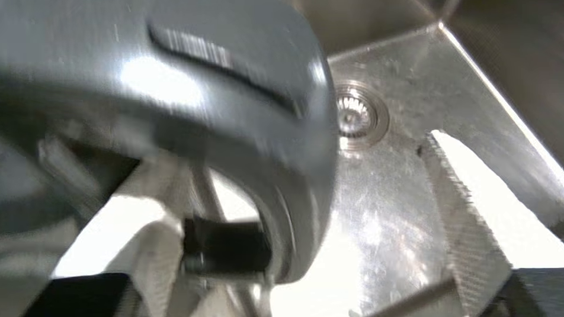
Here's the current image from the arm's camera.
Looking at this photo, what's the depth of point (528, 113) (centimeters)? 56.8 cm.
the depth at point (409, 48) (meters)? Close to 0.633 m.
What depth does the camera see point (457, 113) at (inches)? Somewhere near 23.2 in.
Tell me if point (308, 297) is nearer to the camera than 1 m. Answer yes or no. Yes.
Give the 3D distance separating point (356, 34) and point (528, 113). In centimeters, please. approx 27.7 cm
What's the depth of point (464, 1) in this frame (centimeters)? Its depth is about 60.2 cm.
